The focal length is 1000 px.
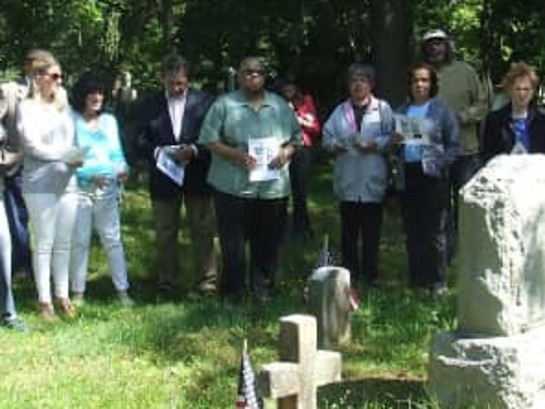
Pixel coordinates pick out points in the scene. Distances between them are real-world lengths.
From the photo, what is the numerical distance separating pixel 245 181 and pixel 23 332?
2208mm

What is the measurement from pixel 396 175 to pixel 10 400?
432 cm

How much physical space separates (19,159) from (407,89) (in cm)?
735

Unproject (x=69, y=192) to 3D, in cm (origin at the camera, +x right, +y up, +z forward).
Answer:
(-166, 10, 820)

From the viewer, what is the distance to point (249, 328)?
762 cm

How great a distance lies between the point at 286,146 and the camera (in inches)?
336

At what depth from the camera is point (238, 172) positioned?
27.8 feet

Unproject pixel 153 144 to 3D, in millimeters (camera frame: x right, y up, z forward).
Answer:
(-1048, 530, 8815)

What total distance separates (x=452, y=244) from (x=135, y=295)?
3.73 meters

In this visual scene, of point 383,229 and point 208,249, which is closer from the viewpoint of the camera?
point 208,249

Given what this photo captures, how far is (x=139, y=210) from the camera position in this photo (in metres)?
13.7

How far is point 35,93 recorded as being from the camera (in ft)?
26.5

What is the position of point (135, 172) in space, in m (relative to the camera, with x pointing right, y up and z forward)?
(-2.43, 0.58, 17.73)

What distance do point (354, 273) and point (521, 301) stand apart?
3.83 meters

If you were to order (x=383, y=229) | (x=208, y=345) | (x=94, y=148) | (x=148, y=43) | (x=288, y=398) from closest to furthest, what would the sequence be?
(x=288, y=398), (x=208, y=345), (x=94, y=148), (x=383, y=229), (x=148, y=43)

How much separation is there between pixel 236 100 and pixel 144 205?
6003 mm

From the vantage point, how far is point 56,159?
7940 millimetres

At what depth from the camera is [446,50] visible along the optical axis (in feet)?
31.7

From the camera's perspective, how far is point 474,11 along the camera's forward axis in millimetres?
30076

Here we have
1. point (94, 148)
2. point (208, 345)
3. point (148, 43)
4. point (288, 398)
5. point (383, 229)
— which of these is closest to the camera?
point (288, 398)

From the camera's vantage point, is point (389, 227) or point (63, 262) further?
point (389, 227)

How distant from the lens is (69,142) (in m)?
8.09

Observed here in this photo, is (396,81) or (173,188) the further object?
(396,81)
